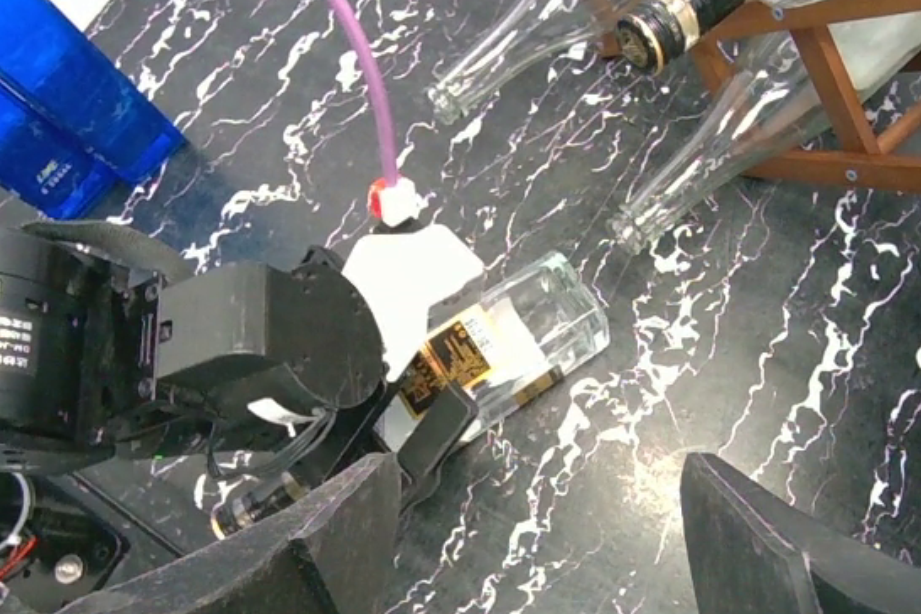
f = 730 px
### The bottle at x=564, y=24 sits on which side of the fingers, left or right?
right

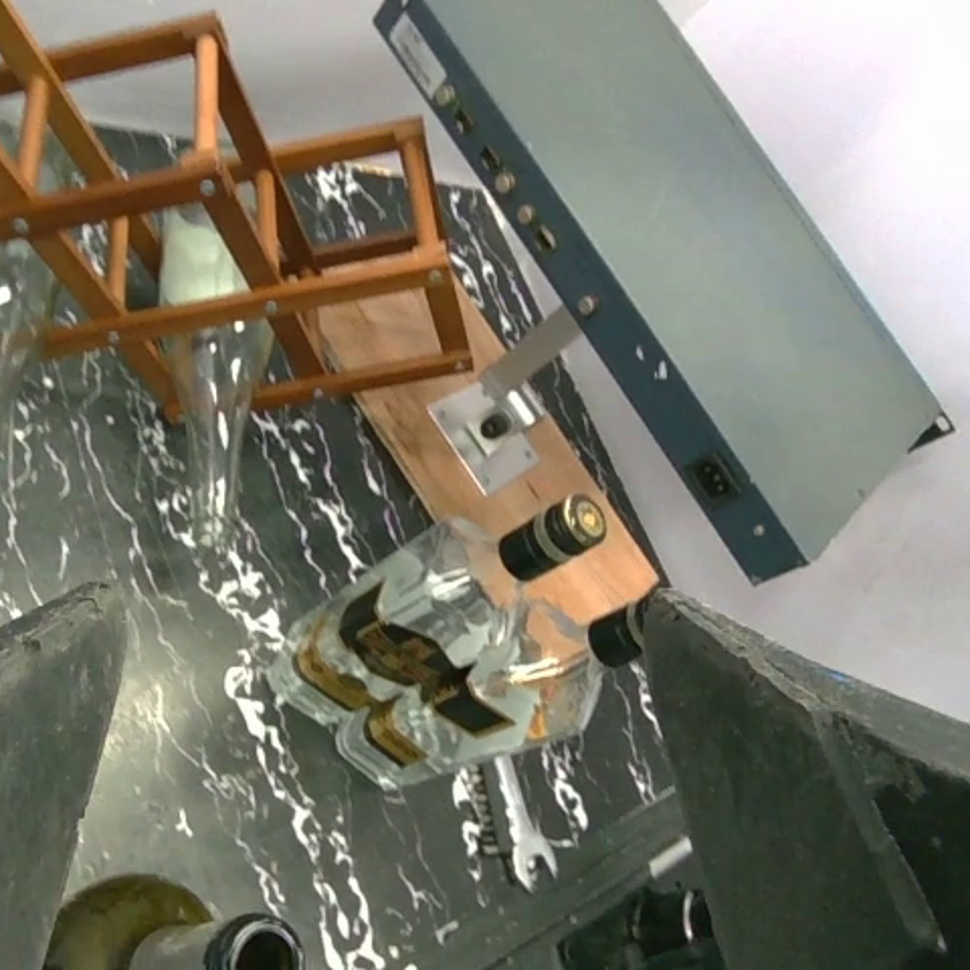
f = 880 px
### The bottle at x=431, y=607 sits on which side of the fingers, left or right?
right

